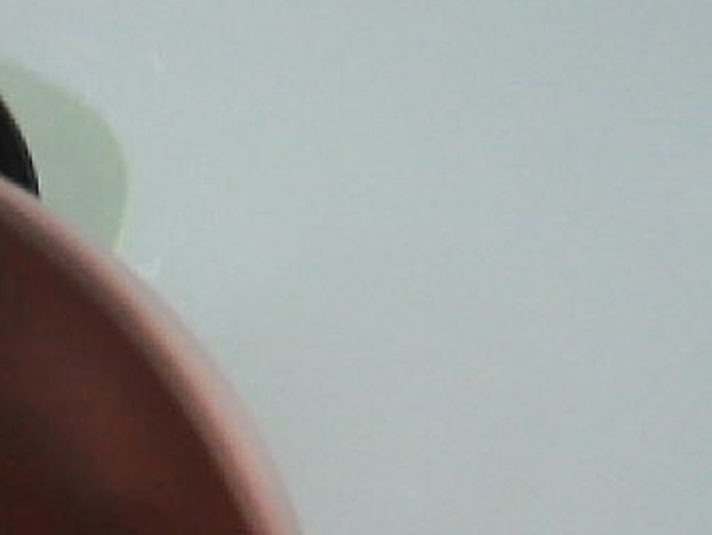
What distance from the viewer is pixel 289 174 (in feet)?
1.448

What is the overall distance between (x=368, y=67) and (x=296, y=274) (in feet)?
0.363

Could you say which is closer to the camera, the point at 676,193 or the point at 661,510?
the point at 661,510

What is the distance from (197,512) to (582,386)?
313 mm

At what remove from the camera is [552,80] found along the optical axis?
1.645 ft

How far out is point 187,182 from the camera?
426mm

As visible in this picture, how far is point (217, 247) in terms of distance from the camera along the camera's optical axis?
41.7 centimetres

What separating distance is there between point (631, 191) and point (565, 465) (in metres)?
0.137

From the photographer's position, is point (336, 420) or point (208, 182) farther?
point (208, 182)

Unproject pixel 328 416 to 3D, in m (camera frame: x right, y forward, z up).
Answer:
(-0.011, 0.398, -0.057)

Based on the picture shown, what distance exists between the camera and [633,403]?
435 mm

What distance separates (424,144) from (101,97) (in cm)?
13.9

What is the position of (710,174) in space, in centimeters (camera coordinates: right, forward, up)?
(16.3, 50.0, 4.2)

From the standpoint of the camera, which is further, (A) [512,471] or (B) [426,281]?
(B) [426,281]

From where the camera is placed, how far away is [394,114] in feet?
1.539

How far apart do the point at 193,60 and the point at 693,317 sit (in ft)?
0.789

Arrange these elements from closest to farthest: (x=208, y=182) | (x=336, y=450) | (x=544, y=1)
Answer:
(x=336, y=450), (x=208, y=182), (x=544, y=1)

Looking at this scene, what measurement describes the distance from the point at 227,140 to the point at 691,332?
21.3 cm

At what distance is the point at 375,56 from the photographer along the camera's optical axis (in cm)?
48.0

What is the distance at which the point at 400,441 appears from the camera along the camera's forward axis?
0.401 metres

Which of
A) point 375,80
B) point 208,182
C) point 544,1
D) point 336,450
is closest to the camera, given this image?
point 336,450

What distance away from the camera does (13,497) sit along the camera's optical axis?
0.147 metres

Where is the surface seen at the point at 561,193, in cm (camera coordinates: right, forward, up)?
(9.0, 47.4, 3.2)
